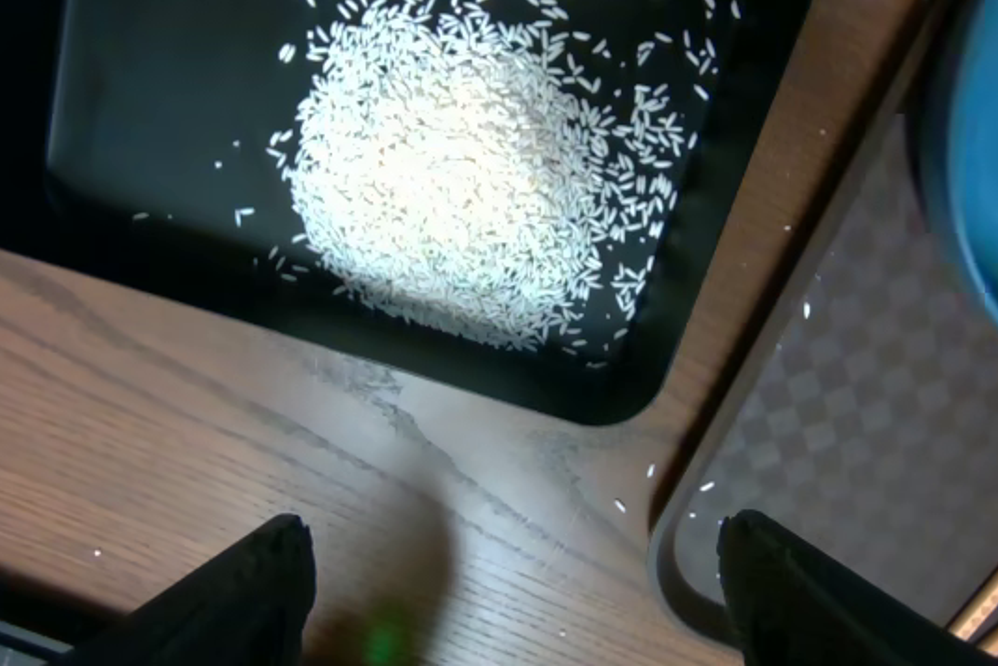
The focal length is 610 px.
left-right and up-down from the gripper axis to the black tray seen at 99,90 (mm; use signs: + is left and down): (+163, -53)
the black tray seen at 99,90 along-axis offset from fingertips (mm): 185
